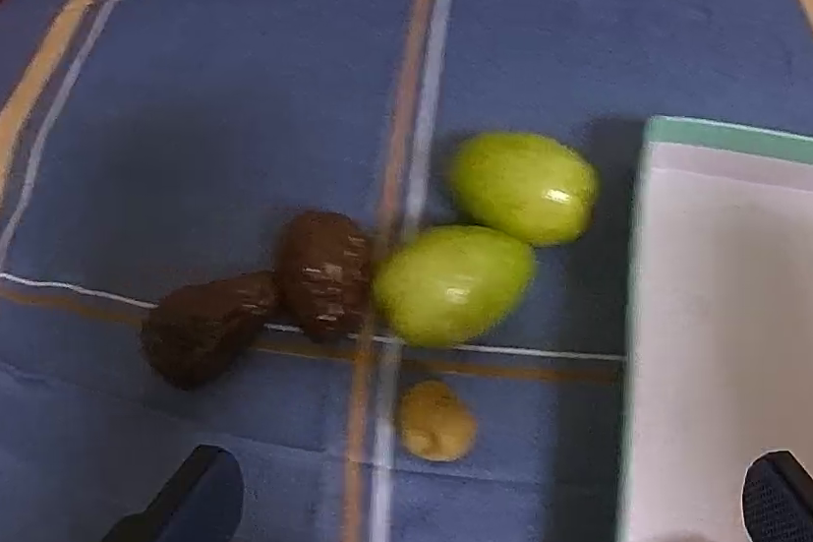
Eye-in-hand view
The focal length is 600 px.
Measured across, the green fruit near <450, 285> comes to 5 cm.
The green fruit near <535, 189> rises 3 cm from the table.
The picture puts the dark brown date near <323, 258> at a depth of 19 cm.
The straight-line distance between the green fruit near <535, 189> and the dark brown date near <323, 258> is 7 cm.
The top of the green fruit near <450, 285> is 3 cm above the table.
